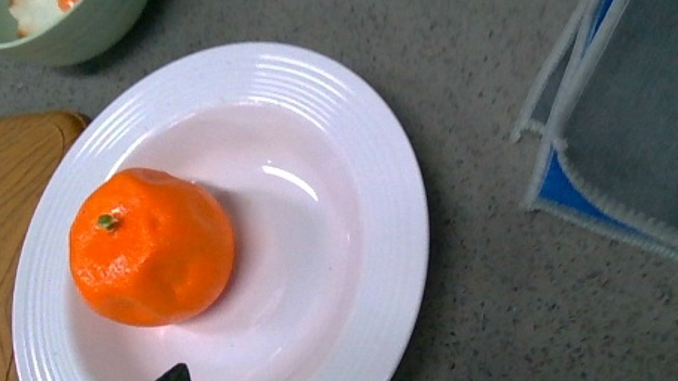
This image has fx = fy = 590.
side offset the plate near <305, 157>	4.3 cm left.
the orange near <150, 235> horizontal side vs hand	Left.
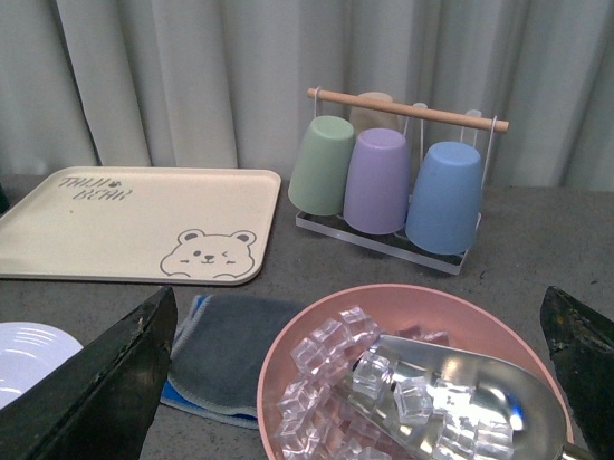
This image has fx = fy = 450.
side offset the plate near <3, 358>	29.6 cm left.
